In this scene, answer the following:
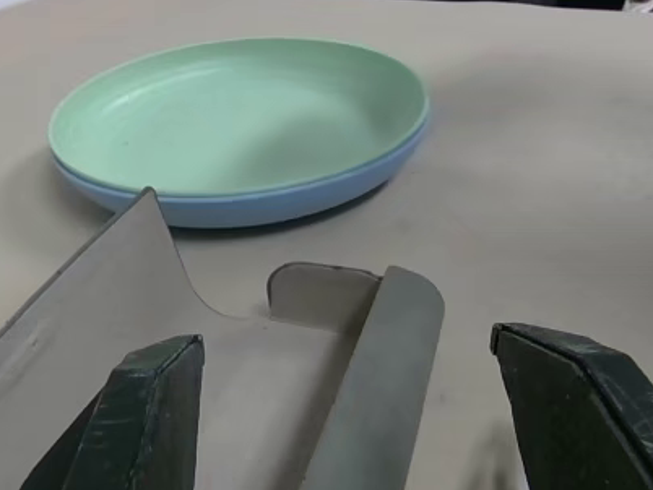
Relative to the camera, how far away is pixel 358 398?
0.460ft

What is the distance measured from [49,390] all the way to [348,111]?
24.9 centimetres

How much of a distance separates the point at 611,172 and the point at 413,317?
0.571 feet

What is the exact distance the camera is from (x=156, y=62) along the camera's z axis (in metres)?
0.37

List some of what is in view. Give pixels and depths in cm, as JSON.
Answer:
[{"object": "light blue plate", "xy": [237, 205], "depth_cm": 24.4}]

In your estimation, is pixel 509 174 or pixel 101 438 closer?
pixel 101 438

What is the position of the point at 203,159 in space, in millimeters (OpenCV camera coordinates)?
(-59, -41, 310)

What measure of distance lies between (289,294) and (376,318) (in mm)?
47

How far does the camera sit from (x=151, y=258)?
17.8 cm

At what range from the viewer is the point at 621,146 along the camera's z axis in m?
0.32

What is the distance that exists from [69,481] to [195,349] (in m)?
0.05

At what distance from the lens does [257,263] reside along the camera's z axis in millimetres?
244

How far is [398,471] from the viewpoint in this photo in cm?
12.9

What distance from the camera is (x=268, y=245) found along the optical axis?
0.834 feet

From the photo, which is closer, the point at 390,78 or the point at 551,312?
the point at 551,312

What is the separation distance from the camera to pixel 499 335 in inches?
4.19

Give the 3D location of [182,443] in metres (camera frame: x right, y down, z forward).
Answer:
(-0.021, 0.029, 0.090)

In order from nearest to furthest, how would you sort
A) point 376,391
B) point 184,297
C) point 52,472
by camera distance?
point 52,472 < point 376,391 < point 184,297
